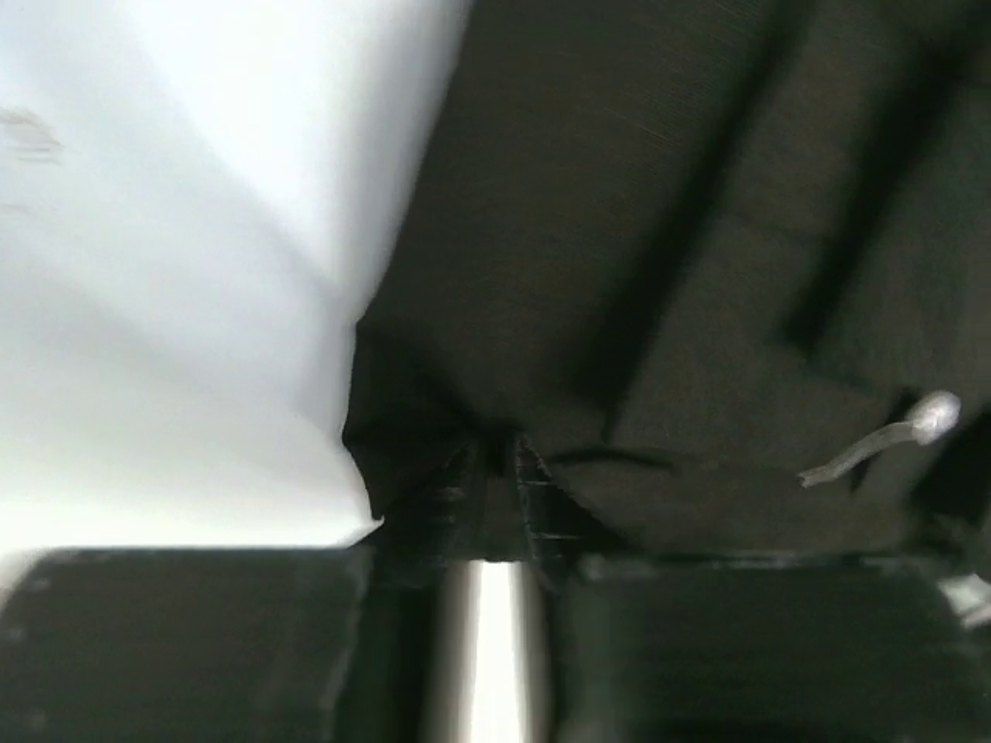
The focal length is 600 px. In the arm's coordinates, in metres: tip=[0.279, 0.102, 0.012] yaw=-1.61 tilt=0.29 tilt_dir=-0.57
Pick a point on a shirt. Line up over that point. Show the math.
Shirt: pixel (697, 232)
Going straight down, the gripper lands at: (489, 422)
Offset right in the picture ≈ 0.047 m
Offset up in the picture ≈ 0.048 m
Picture right, in the arm's axes = (cos(yaw), sin(yaw)) = (cos(-1.61), sin(-1.61)) = (-0.039, -0.999)
Picture up, in the arm's axes = (-sin(yaw), cos(yaw)) = (0.999, -0.039)
Move = offset right · picture right + offset up · picture up = 0.047 · (-0.039, -0.999) + 0.048 · (0.999, -0.039) = (0.046, -0.049) m
Target = tip + move = (0.279, 0.102) + (0.046, -0.049) = (0.325, 0.053) m
Length of the move = √(0.046² + (-0.049)²) = 0.067 m
Lined up to begin with (within 0.02 m)? 0.067 ≥ 0.02, so no
